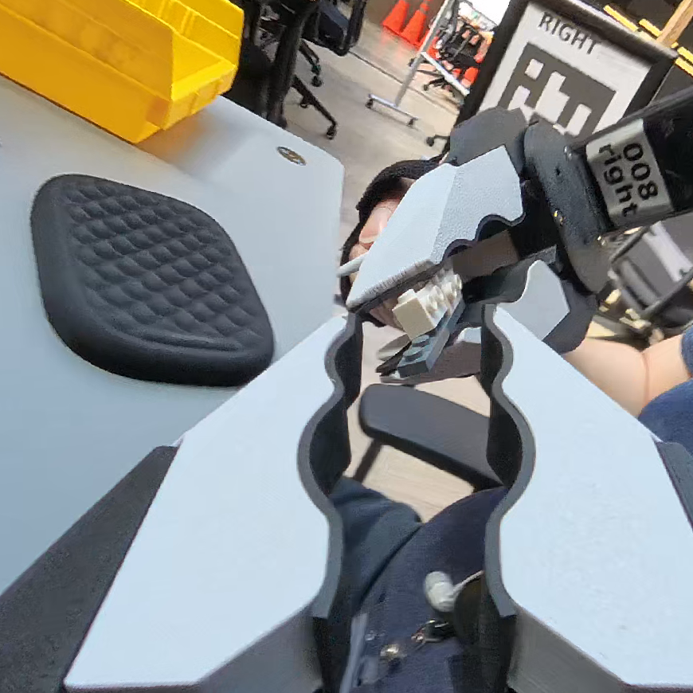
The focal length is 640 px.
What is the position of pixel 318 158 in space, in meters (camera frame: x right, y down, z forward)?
(-0.022, -0.216, 0.772)

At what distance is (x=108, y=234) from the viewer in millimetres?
408

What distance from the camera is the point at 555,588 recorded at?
0.069m

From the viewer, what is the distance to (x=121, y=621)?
0.237ft

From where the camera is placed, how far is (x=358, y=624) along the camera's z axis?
31.4 centimetres

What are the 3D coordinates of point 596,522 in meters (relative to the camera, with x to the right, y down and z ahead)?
(0.032, 0.022, 0.076)

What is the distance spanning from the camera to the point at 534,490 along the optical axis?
8.3 cm

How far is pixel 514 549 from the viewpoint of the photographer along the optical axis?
74 mm

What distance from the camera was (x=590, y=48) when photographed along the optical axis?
84.5 centimetres

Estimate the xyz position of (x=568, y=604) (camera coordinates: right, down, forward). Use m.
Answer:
(0.025, 0.029, 0.067)

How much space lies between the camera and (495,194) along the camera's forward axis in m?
0.213

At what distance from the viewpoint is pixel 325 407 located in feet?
0.338
